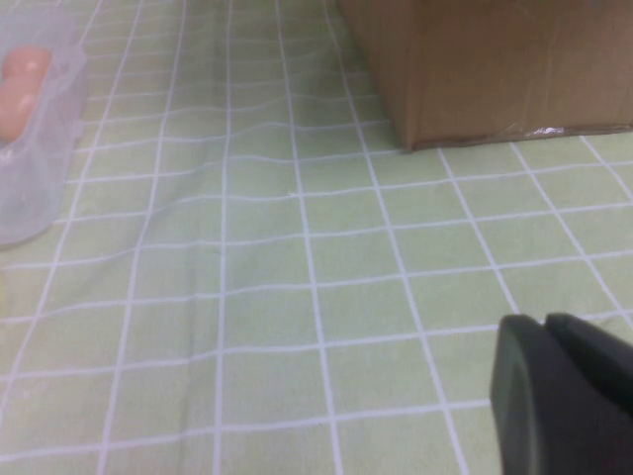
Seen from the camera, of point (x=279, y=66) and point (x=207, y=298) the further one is point (x=279, y=66).
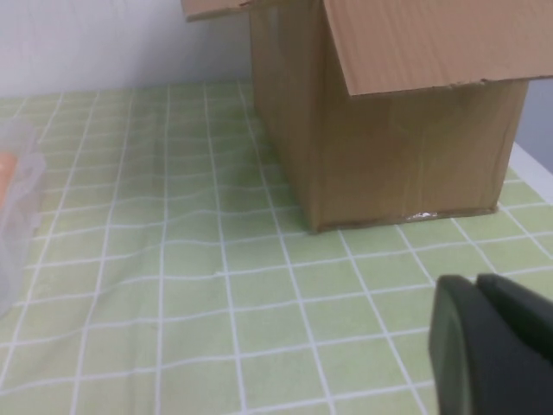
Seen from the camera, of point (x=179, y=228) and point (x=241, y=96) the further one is point (x=241, y=96).
